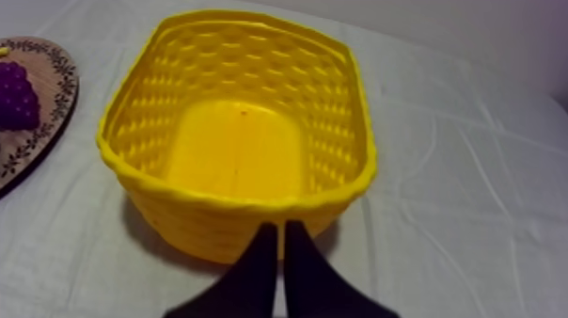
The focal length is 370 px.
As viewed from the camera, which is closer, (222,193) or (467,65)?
(222,193)

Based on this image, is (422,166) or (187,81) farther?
(422,166)

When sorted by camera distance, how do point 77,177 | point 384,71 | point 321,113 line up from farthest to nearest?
point 384,71 → point 321,113 → point 77,177

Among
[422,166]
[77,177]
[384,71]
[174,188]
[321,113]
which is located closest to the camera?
[174,188]

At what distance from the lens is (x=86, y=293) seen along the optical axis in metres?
0.232

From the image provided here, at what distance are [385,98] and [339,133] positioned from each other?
0.649 feet

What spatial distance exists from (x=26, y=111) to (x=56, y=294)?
190 mm

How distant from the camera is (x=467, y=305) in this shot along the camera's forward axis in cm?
28.9

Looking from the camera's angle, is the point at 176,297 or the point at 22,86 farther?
the point at 22,86

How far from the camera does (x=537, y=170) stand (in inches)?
18.05

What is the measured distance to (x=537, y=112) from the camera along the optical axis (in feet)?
1.947

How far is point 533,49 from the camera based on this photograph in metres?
0.610

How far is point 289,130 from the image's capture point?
39.0 cm

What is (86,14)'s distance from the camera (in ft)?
1.606

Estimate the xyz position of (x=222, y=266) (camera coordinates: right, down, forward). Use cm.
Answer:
(-4.8, 8.3, 27.3)

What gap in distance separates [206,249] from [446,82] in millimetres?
494

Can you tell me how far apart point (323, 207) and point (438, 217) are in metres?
0.206

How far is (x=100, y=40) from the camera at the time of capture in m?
0.448

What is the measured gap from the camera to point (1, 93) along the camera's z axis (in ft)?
0.949

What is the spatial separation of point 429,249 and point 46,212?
353mm

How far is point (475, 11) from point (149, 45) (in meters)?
0.585

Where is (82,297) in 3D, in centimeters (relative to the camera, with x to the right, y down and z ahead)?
(-15.1, 10.2, 22.9)

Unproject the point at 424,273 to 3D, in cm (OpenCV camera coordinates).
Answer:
(12.8, 10.4, 30.6)
